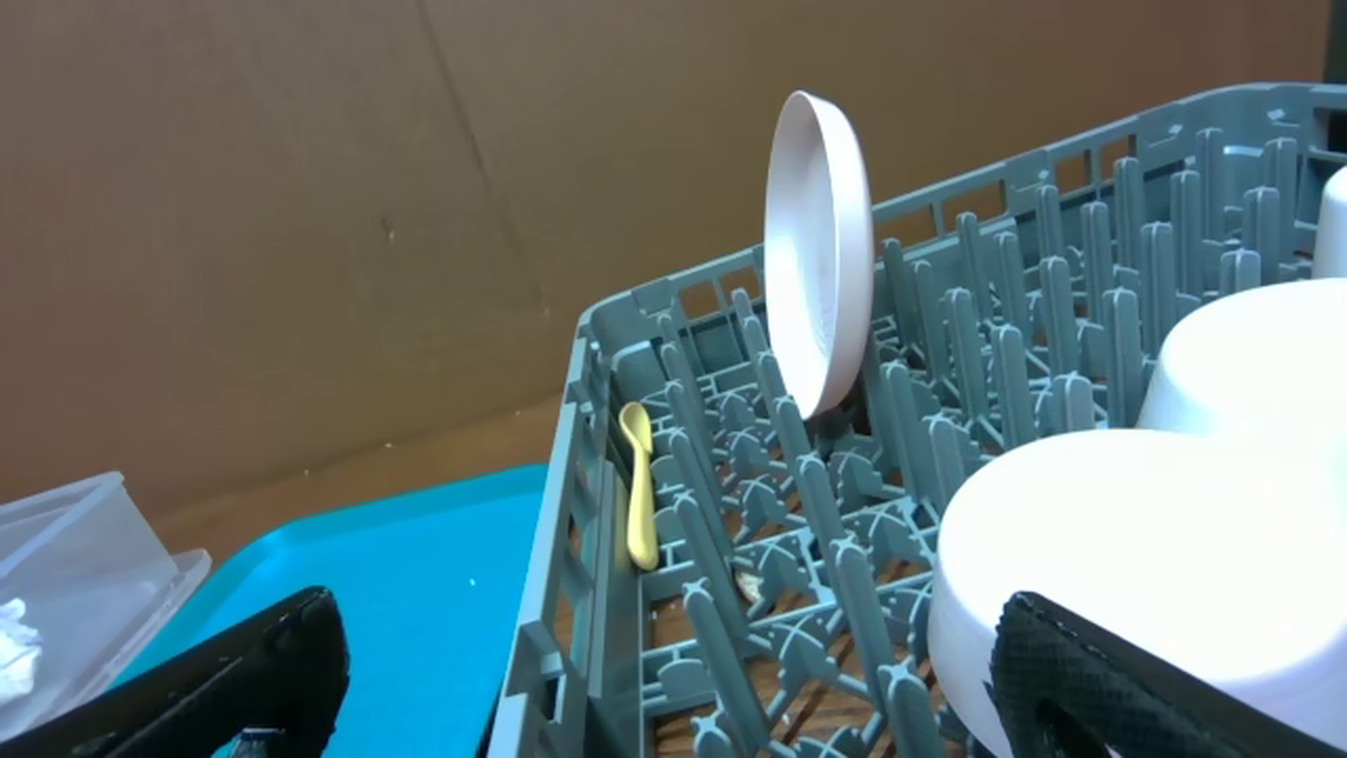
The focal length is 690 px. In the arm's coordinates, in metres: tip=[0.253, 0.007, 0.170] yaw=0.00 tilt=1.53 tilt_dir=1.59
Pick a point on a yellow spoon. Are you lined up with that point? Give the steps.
Yellow spoon: pixel (638, 489)
Going straight down, the gripper lands: below the picture
Gap right in the picture: about -0.073 m
Gap up in the picture: about 0.259 m
Picture right, in the arm's axes = (cos(yaw), sin(yaw)) = (cos(0.00), sin(0.00)) = (1.000, 0.000)
Picture up, in the arm's axes = (-sin(yaw), cos(yaw)) = (0.000, 1.000)
Move = gap right * picture right + gap up * picture up = -0.073 * (1.000, 0.000) + 0.259 * (0.000, 1.000) = (-0.073, 0.259) m
New position = tip + move = (0.253, 0.007) + (-0.073, 0.259) = (0.180, 0.266) m
Distance to move = sqrt((-0.073)^2 + 0.259^2) = 0.269 m
Lined up (within 0.02 m)? 0.269 >= 0.02, so no
